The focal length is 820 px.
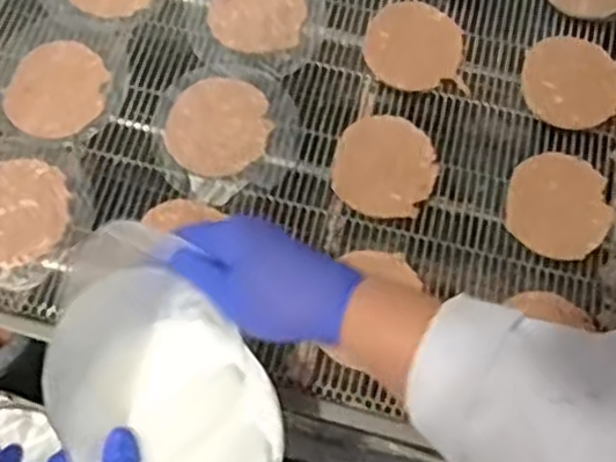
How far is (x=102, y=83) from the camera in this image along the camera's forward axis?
0.673 meters

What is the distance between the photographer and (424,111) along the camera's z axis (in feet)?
2.247

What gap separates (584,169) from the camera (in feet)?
2.203

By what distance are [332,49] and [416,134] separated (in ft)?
0.355

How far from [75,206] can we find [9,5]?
20.3cm

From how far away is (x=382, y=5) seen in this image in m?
0.715

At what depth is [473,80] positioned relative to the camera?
697mm

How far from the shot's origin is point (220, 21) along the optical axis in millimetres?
699

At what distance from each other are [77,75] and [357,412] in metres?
0.353

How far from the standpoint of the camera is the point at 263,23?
2.289 feet

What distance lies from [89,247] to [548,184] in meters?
0.363

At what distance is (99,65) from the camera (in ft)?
2.223

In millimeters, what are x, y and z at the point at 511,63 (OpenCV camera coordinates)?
(177, -149, 707)

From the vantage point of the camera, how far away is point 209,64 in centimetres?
68.5

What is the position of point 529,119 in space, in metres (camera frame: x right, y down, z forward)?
(0.185, -0.096, 0.687)

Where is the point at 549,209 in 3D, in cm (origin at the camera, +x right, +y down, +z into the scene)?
(19.1, -2.1, 65.9)
